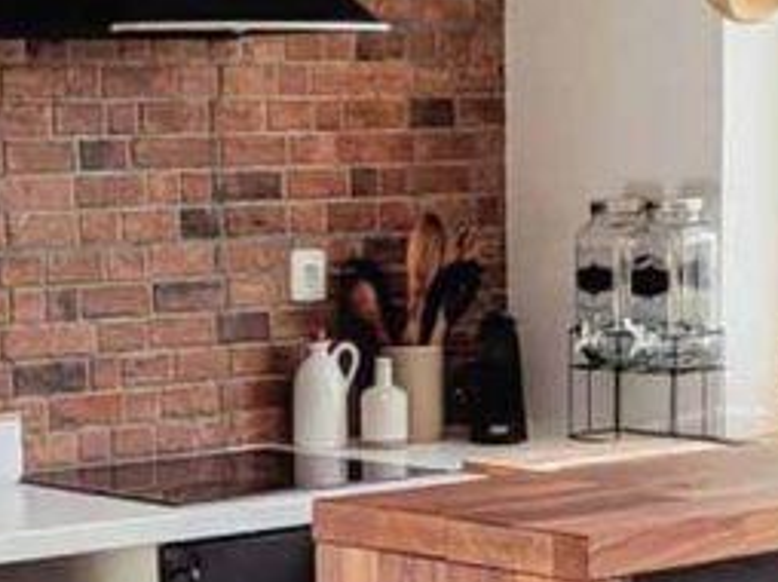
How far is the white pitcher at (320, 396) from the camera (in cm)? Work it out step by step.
Endpoints: (328, 338), (318, 456)
Physical size ≈ 21.9 cm
Size in pixels = √((328 - 318)² + (456 - 338)²) = 118 px
Focal length ≈ 2810 px
Distance from the camera = focal length × physical size / size in pixels = 2810 × 21.9 / 118 = 521.5 cm
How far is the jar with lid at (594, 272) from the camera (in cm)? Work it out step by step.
Endpoints: (602, 197), (593, 368)
Physical size ≈ 32.4 cm
Size in pixels = √((602 - 593)² + (368 - 197)²) = 171 px
Distance from the camera = focal length × physical size / size in pixels = 2810 × 32.4 / 171 = 532.4 cm
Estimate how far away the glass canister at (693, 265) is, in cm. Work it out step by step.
Endpoints: (683, 190), (694, 354)
Physical size ≈ 30.4 cm
Size in pixels = √((694 - 683)² + (354 - 190)²) = 164 px
Distance from the camera = focal length × physical size / size in pixels = 2810 × 30.4 / 164 = 520.9 cm
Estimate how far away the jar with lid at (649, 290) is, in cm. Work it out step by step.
Endpoints: (649, 195), (647, 365)
Physical size ≈ 31.6 cm
Size in pixels = √((649 - 647)² + (365 - 195)²) = 170 px
Distance from the camera = focal length × physical size / size in pixels = 2810 × 31.6 / 170 = 522.3 cm
